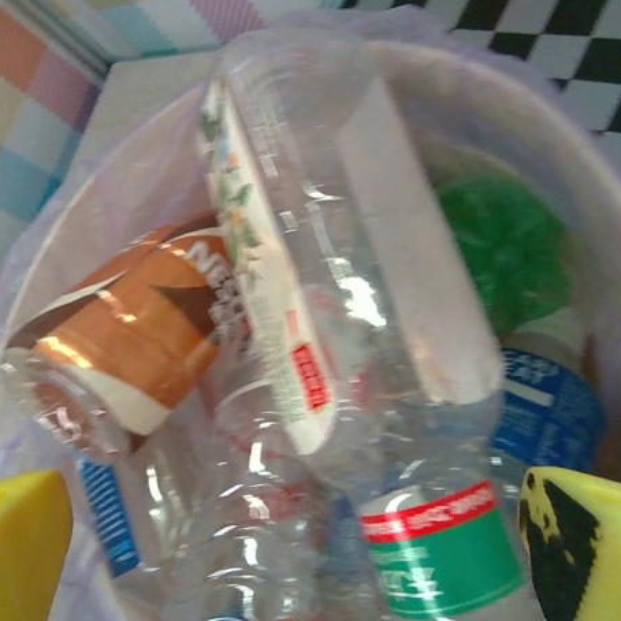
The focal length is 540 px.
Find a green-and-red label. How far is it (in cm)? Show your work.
Pixel: (445, 558)
Endpoints: (380, 574), (505, 535)
Span in the image = √((505 − 380)² + (574 − 535)²) = 131 px
True span ≈ 3.5 cm
Distance from the camera = focal length × true span ÷ span in the image = 540 × 3.5 ÷ 131 = 14.4 cm
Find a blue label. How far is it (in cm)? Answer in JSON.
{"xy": [551, 426], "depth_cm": 19.9}
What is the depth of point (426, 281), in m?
0.154
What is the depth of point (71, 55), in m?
0.845
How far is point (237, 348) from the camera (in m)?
0.211
